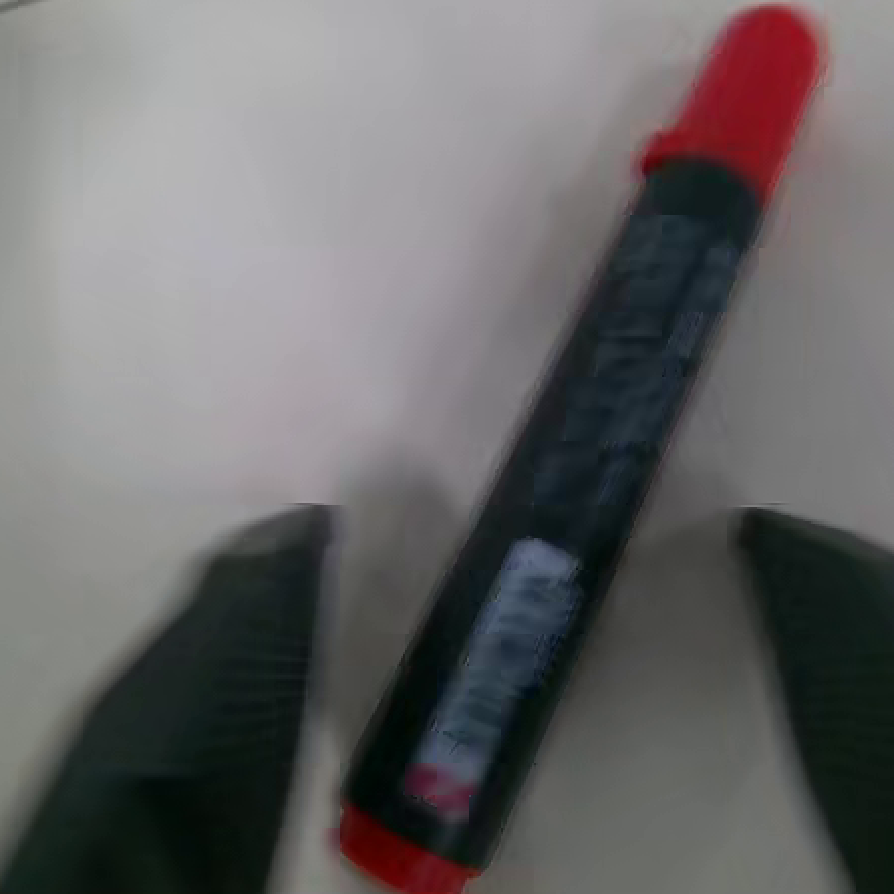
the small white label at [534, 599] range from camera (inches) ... 3.5
